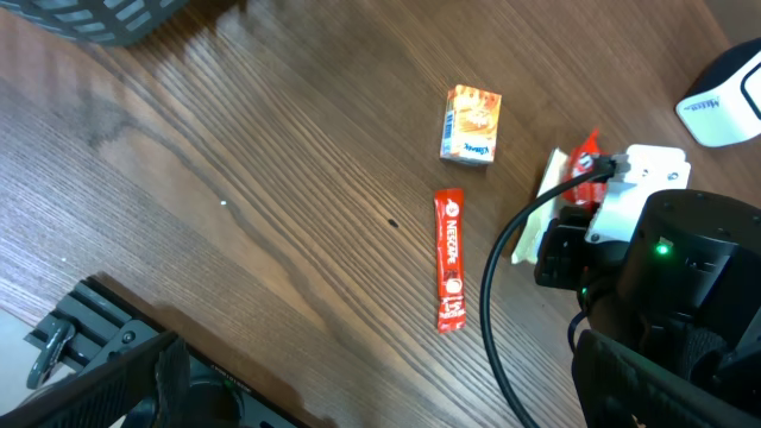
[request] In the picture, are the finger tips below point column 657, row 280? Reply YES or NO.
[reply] YES
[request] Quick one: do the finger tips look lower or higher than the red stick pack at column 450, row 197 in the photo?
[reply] lower
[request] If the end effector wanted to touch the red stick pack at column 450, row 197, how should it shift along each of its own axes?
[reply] 74 millimetres right, 93 millimetres down and 308 millimetres forward
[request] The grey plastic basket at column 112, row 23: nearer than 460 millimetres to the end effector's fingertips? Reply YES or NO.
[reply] YES
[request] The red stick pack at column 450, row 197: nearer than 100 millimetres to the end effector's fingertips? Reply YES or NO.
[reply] NO
